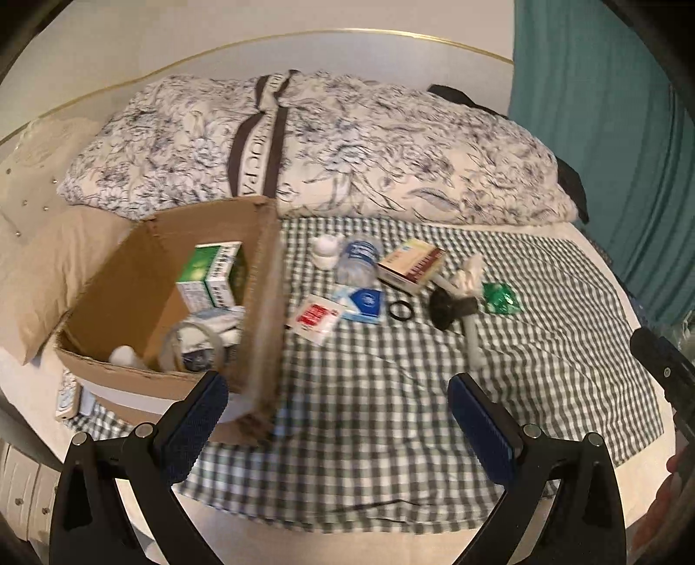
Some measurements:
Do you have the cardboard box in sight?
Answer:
yes
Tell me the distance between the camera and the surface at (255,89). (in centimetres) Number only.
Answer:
62.9
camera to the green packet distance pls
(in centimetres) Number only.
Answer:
36.0
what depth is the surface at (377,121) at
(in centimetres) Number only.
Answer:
54.9
